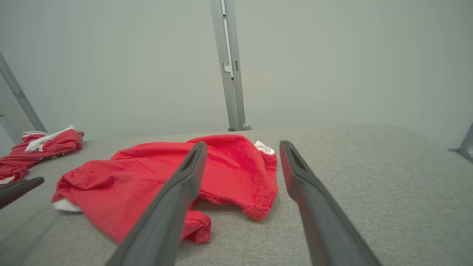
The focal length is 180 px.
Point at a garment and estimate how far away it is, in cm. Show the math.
Pixel: (109, 188)
Endpoints: (53, 205), (275, 170)
Apparent size = √((275 − 53)² + (205 − 170)²) = 225 px
True size ≈ 33.4 cm
Depth = focal length × true size / apparent size = 180 × 33.4 / 225 = 26.7 cm
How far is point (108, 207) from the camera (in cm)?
21.8
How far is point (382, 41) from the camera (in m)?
0.51
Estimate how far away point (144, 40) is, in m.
0.59
